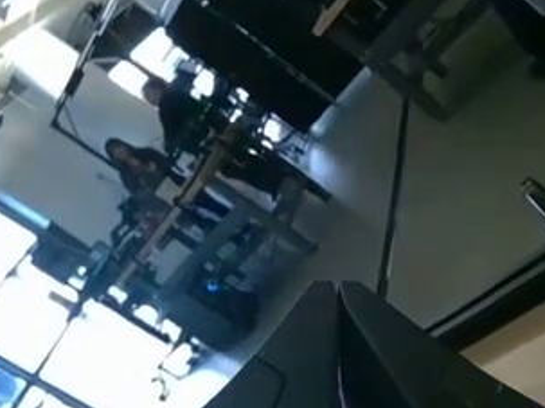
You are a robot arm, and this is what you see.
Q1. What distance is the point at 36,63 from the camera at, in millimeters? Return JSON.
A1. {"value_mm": 4176}

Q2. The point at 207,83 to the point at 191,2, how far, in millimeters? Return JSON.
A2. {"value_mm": 472}

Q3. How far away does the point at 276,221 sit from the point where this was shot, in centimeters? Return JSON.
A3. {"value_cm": 331.2}

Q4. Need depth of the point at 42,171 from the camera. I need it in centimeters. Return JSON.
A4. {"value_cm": 413.3}

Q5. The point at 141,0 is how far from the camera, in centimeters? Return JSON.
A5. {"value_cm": 410.0}

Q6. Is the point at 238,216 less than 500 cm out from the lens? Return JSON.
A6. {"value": true}

